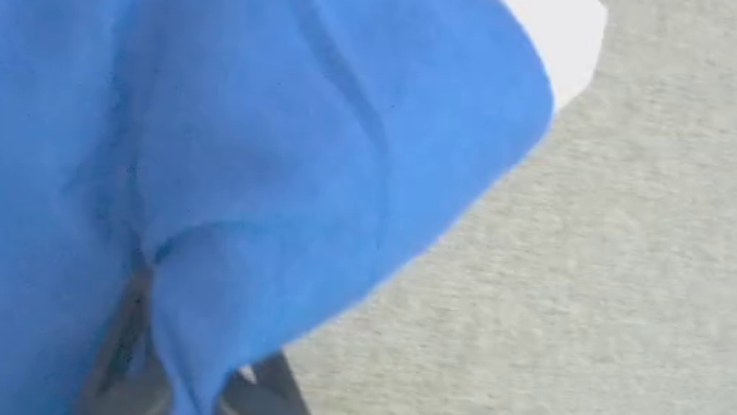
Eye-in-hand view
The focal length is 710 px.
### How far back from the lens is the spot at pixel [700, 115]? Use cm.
23

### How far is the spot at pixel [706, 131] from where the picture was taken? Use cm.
23

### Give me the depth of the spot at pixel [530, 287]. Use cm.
20

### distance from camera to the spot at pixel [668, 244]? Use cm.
23

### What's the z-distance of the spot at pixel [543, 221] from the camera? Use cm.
20

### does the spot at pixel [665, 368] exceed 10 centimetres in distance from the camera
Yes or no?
yes

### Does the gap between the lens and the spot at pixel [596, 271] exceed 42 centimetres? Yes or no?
no

